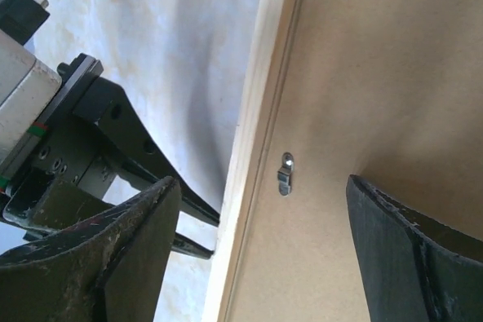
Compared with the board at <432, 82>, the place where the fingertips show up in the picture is lower.
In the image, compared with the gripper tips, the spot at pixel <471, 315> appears lower.
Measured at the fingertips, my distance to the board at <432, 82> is 76 mm.
